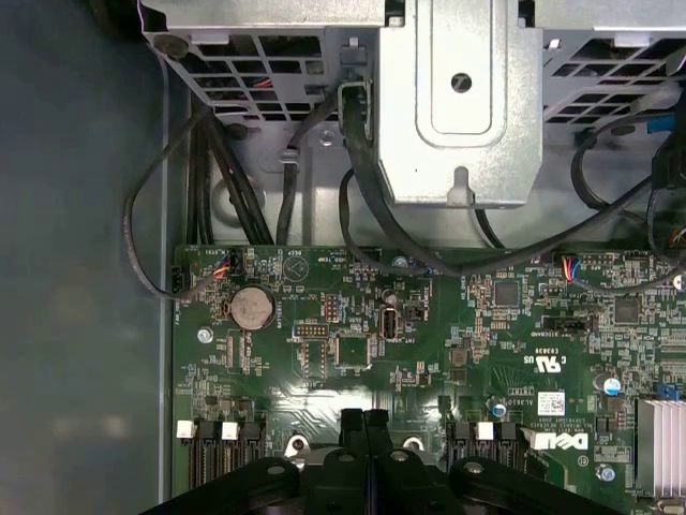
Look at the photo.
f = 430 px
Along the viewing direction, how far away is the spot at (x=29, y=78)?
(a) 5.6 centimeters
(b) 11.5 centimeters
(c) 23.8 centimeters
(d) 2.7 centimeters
b

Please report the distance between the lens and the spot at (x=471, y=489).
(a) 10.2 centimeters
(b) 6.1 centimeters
a

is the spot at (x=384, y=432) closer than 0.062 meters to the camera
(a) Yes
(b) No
b

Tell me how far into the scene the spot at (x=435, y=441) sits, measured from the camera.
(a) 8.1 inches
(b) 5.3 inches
a

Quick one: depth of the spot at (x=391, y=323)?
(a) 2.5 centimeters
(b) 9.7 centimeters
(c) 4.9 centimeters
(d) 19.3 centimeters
d

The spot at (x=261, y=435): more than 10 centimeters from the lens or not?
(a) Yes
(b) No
a

